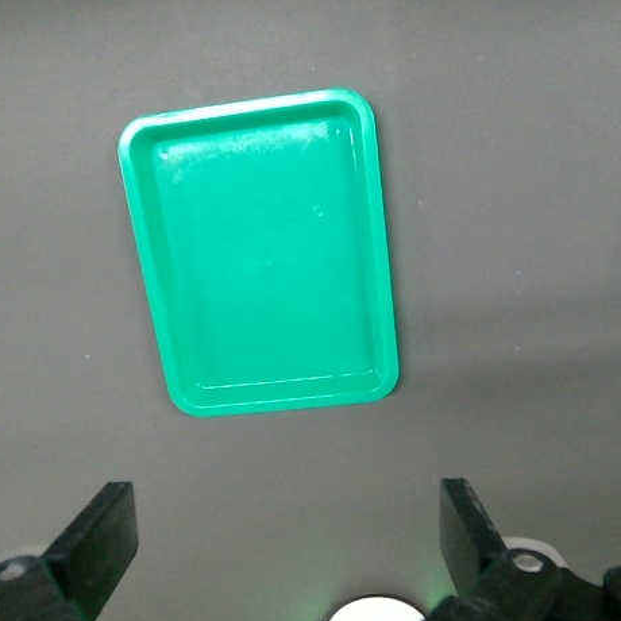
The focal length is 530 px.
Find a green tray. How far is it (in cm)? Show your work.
Pixel: (254, 196)
Endpoints: (242, 103), (276, 409)
Apparent size = √((276 - 242)² + (409 - 103)²) = 308 px
Physical size ≈ 33.2 cm
Depth = focal length × physical size / apparent size = 530 × 33.2 / 308 = 57.1 cm
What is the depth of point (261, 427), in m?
0.64
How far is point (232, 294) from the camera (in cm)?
59.5
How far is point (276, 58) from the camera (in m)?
0.53
